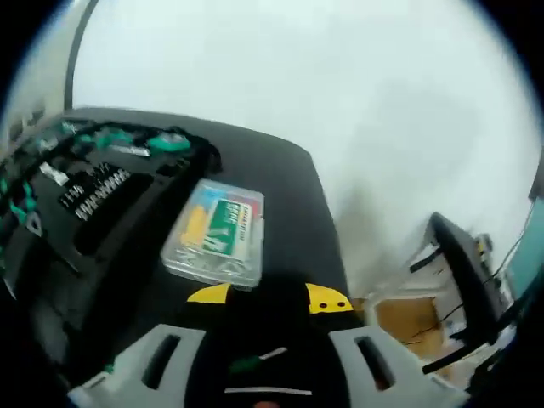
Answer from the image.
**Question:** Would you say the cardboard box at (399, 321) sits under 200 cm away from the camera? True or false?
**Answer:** true

